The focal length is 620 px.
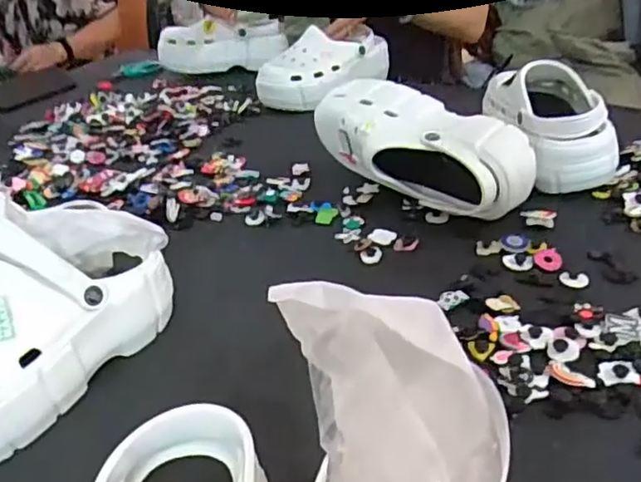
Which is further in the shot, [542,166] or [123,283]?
[542,166]

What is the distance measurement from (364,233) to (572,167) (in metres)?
0.242

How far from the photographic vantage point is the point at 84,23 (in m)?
1.907

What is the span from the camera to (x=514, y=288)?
567mm

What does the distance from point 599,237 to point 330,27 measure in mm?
608

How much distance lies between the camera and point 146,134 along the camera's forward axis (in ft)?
3.149

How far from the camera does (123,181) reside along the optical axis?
818 millimetres

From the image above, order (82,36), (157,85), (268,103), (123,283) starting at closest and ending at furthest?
(123,283)
(268,103)
(157,85)
(82,36)

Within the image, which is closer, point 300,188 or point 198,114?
point 300,188

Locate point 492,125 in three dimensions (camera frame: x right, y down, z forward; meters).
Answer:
(0.182, -0.122, 0.654)

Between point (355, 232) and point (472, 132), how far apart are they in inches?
6.37

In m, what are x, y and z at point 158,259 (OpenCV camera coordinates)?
(-0.144, 0.017, 0.547)

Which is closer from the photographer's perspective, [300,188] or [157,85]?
[300,188]

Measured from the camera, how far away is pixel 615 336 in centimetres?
49.7

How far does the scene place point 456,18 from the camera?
112.8 cm

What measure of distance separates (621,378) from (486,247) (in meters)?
0.201

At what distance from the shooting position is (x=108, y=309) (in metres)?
0.501

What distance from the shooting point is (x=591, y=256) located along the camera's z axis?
0.601m

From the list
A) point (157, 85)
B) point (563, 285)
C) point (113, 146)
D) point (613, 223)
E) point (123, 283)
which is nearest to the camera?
point (123, 283)

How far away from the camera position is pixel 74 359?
48.3 cm

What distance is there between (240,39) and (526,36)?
1533mm

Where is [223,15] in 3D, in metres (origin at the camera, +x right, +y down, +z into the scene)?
(-0.184, -0.430, 1.179)
